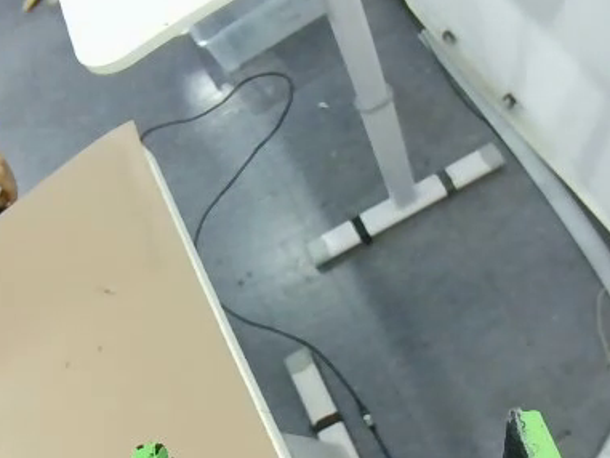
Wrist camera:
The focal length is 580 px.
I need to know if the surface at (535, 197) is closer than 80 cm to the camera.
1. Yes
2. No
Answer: 2
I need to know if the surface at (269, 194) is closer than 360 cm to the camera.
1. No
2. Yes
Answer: 2
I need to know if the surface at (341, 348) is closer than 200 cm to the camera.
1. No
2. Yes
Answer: 2
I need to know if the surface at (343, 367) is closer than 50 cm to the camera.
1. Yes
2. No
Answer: 2
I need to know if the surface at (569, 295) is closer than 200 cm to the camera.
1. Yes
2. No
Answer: 1
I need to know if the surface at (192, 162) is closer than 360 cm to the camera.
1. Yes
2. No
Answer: 1
